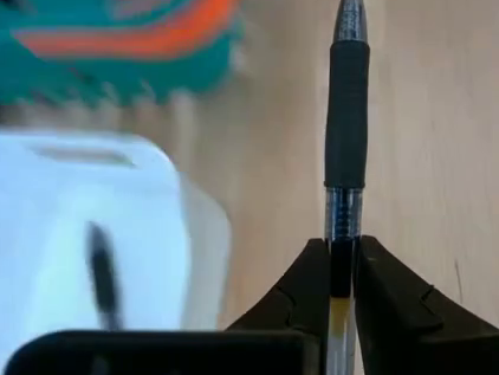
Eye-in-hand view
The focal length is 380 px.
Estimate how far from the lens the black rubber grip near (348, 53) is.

Approx. 9.0 cm.

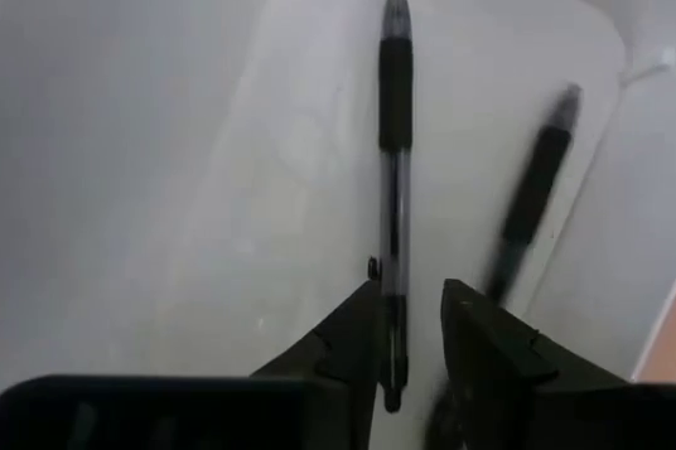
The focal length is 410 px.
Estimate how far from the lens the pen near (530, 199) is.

Approx. 14.3 cm.

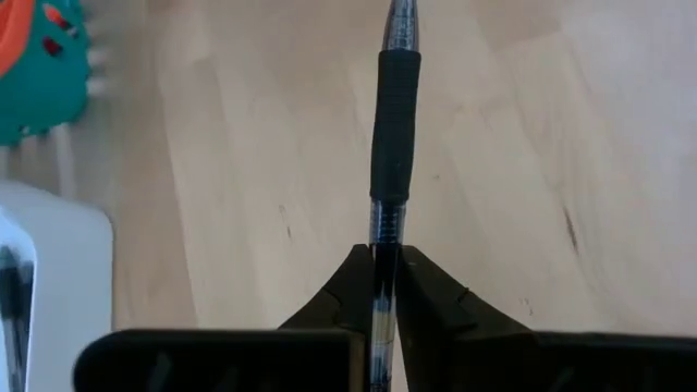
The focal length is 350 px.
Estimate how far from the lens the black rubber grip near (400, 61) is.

Approx. 9.2 cm.

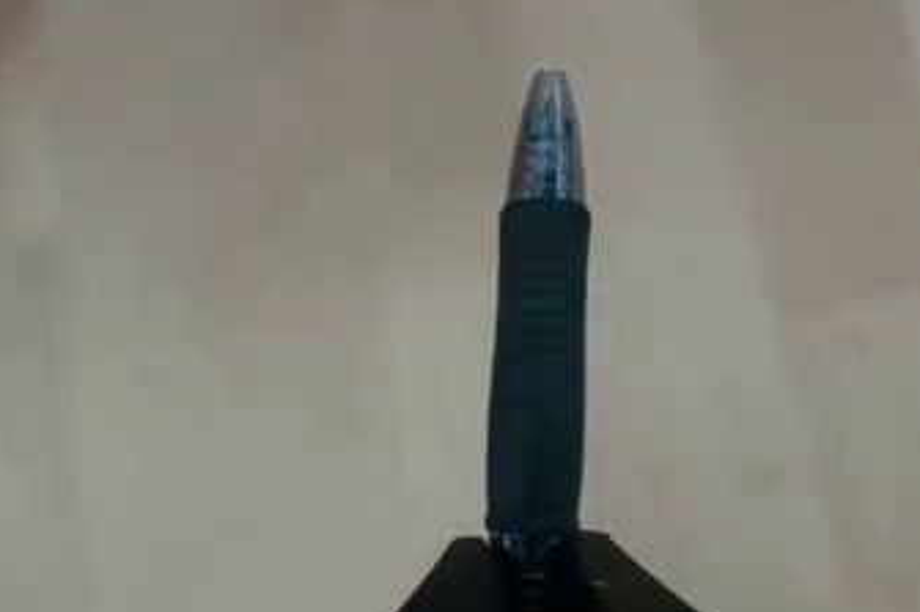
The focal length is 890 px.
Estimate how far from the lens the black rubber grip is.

Approx. 9.8 cm.

